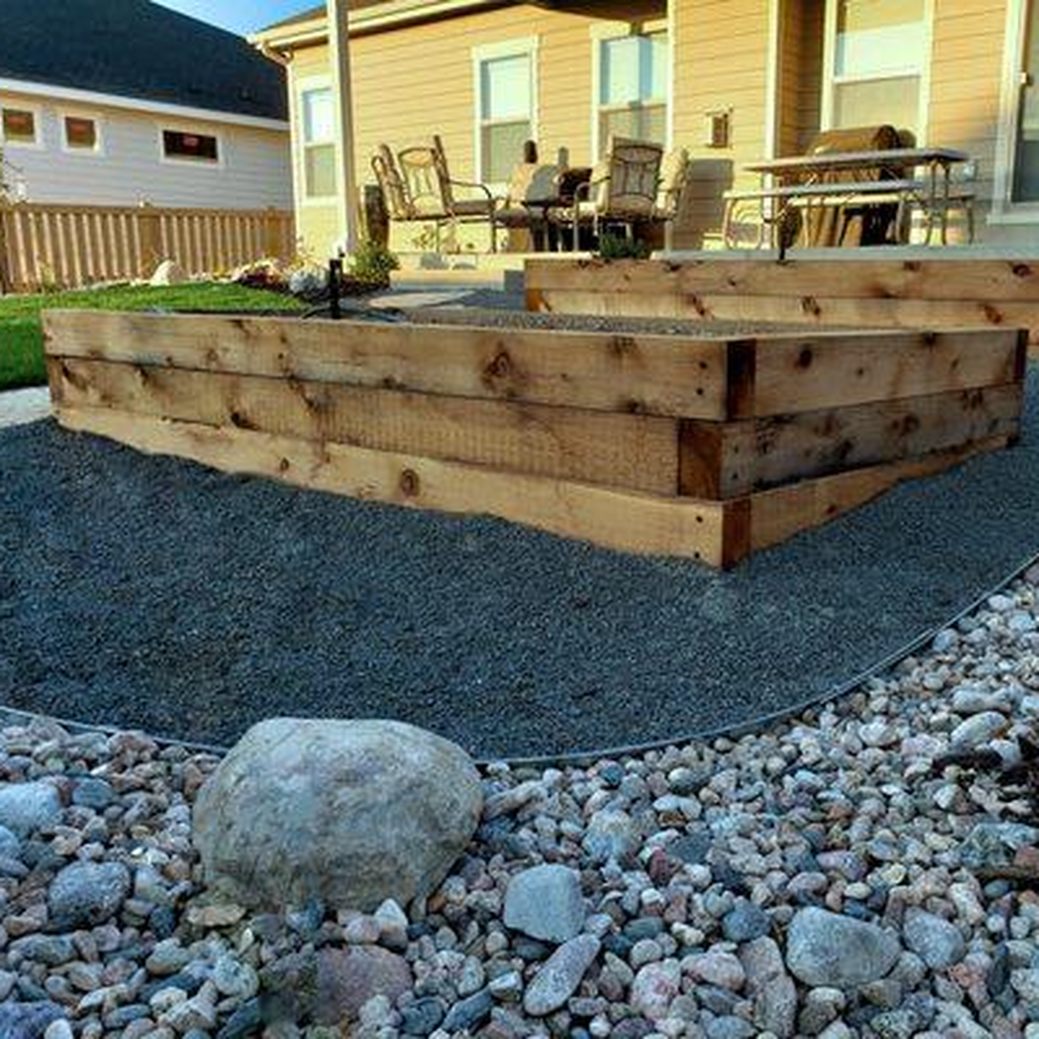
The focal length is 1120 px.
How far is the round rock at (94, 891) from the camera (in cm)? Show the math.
Edge pixels: (47, 893), (129, 893)
Physical size ≈ 11.3 cm
Size in pixels = 129 - 47 = 82 px
Distance = focal length * physical size / size in pixels = 1120 * 11.3 / 82 = 154.3 cm
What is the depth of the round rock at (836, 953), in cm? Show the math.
Edge pixels: (785, 947), (900, 947)
Physical size ≈ 14.9 cm
Size in pixels = 900 - 785 = 115 px
Distance = focal length * physical size / size in pixels = 1120 * 14.9 / 115 = 145.1 cm
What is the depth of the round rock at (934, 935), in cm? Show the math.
Edge pixels: (903, 939), (965, 939)
Physical size ≈ 8.3 cm
Size in pixels = 965 - 903 = 62 px
Distance = focal length * physical size / size in pixels = 1120 * 8.3 / 62 = 149.9 cm
